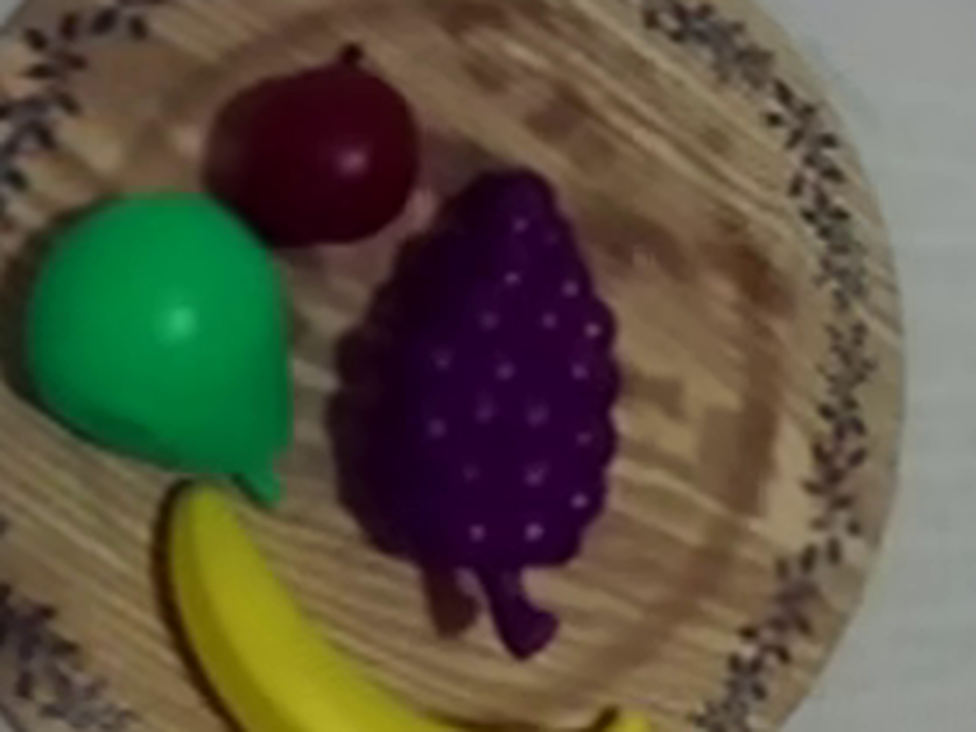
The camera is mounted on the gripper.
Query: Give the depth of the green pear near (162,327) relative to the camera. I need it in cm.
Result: 32.1 centimetres
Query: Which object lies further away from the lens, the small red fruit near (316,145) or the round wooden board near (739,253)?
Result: the round wooden board
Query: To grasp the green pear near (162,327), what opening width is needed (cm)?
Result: 6.8 centimetres
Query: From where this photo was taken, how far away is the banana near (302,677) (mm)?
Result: 354 millimetres
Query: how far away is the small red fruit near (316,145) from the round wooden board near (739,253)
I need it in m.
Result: 0.157 metres
